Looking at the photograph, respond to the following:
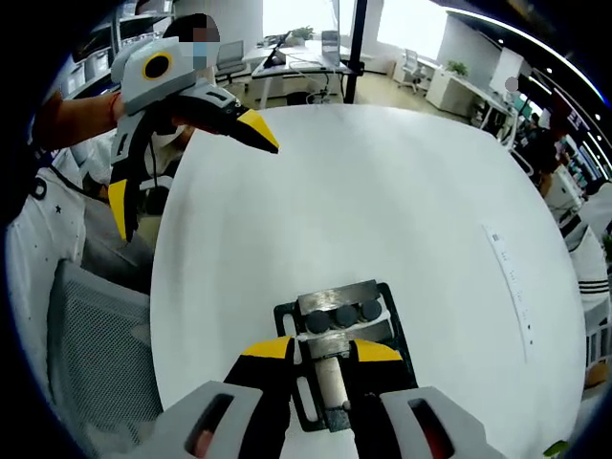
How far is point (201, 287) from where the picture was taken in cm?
22.5

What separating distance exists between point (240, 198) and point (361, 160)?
0.229m

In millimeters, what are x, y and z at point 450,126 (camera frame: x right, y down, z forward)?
(475, -406, 509)

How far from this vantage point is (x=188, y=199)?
292 mm

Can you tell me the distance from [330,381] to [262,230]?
203mm

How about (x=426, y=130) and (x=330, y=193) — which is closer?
(x=330, y=193)

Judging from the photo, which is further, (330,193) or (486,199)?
(486,199)

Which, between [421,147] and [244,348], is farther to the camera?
[421,147]

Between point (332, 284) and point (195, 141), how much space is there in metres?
0.452

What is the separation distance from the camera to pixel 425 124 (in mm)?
475

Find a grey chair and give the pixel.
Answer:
(96,354)

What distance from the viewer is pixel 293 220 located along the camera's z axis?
279 mm

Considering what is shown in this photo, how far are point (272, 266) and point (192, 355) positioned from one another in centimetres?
15.5

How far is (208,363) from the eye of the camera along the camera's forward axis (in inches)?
7.10

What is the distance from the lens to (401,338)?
20.2 centimetres

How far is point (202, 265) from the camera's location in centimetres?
23.9

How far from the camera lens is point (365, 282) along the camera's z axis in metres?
0.196

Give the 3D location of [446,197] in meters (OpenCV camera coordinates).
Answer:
(0.250, -0.086, 0.325)
